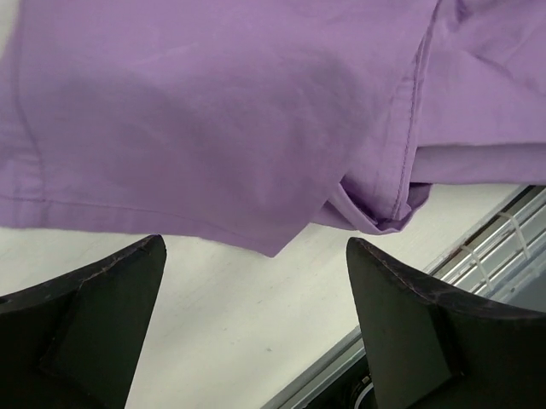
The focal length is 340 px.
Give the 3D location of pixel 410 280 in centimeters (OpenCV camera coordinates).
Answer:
(4.0, 2.0, 9.3)

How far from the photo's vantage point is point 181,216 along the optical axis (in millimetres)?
232

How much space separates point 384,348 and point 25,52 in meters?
0.23

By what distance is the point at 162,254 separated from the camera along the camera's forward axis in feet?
0.49

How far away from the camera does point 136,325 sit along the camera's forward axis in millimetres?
120

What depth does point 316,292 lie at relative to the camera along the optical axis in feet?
0.94

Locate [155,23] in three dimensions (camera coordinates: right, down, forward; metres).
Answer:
(-0.064, -0.106, 0.191)

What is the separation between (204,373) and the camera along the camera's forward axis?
27.8 centimetres

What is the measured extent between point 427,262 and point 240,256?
0.588ft

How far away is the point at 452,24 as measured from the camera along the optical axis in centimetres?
19.9

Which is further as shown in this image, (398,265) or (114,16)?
(114,16)

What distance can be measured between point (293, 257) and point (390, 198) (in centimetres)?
11.5

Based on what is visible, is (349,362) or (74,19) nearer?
(74,19)

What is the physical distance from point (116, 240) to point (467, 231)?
0.30m

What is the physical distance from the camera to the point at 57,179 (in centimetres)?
20.8

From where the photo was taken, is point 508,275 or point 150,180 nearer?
point 150,180

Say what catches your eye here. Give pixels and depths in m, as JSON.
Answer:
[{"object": "crumpled hem", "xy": [375, 204], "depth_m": 0.178}]

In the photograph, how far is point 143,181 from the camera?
0.22m
